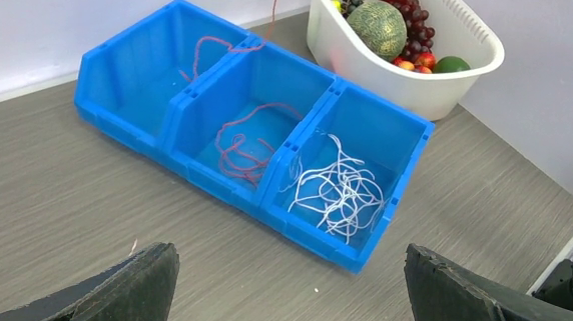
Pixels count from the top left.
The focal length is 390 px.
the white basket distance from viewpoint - 62.5 cm
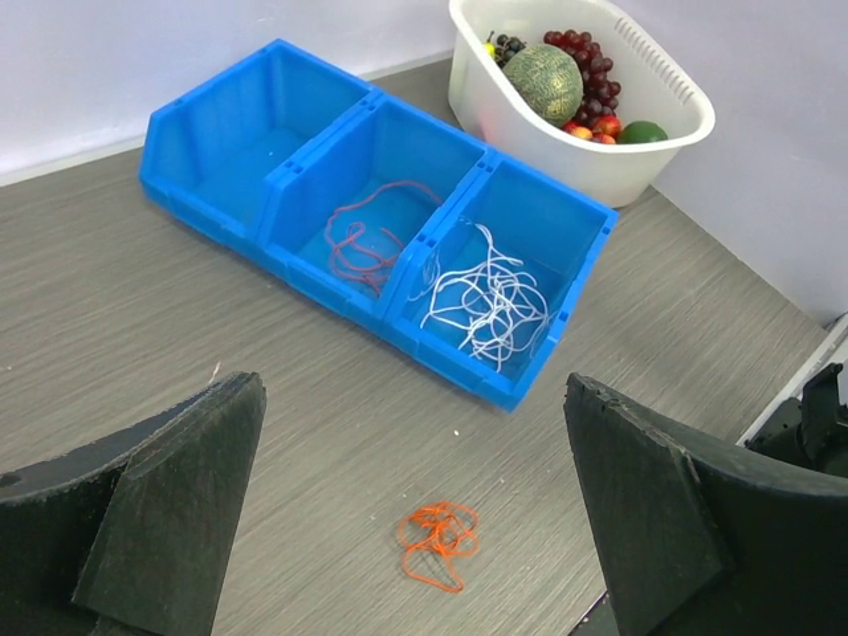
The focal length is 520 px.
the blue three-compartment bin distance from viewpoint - 68.3 cm
